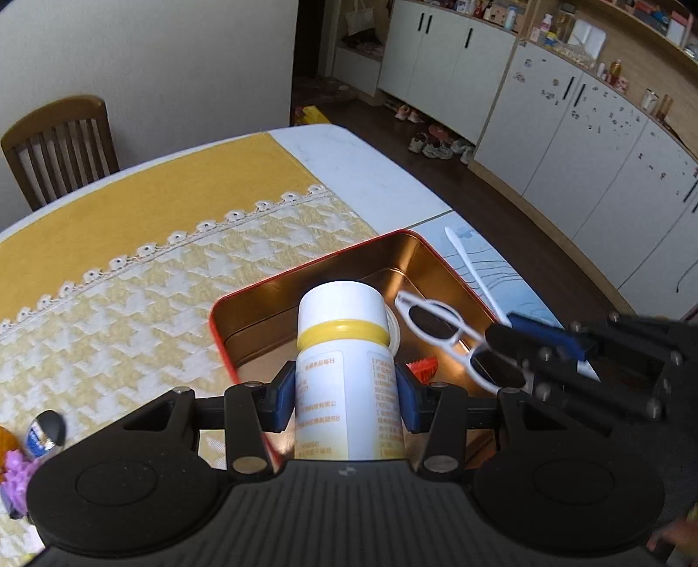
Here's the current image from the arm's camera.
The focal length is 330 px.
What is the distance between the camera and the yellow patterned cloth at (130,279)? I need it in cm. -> 27.5 cm
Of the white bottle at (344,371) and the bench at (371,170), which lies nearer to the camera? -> the white bottle
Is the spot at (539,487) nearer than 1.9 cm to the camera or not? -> no
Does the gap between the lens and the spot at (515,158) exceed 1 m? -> yes
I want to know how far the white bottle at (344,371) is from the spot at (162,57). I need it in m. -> 1.120 m
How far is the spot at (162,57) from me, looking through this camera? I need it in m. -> 0.706 m
